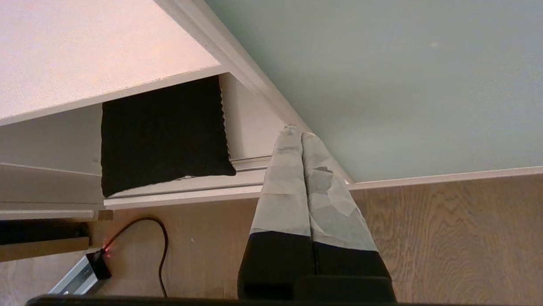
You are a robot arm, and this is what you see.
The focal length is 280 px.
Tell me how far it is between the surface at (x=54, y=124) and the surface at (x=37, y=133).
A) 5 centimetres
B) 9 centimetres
A
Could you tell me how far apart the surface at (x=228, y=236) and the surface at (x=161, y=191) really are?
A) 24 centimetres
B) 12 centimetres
A
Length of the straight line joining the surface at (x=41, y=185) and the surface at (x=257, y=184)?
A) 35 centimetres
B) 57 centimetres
B
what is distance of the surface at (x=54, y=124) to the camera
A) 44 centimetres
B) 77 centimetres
B
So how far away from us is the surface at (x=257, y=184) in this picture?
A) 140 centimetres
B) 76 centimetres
B
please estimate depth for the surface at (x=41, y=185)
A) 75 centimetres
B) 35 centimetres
A
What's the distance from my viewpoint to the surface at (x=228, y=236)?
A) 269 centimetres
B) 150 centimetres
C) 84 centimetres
C
